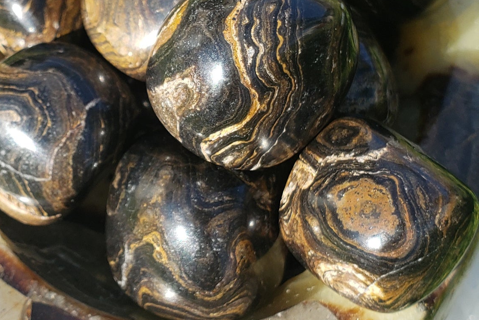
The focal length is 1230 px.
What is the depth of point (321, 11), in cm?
15.4
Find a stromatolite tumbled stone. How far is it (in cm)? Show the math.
Pixel: (253, 67)
Opposite edges: (167, 127), (343, 3)
Apparent span = sqrt((343 - 167)^2 + (127 - 3)^2) = 215 px
Physical span ≈ 2.7 cm
Distance = focal length * physical span / apparent span = 1230 * 2.7 / 215 = 15.4 cm
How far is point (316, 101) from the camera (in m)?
0.155
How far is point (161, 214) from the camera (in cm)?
15.8
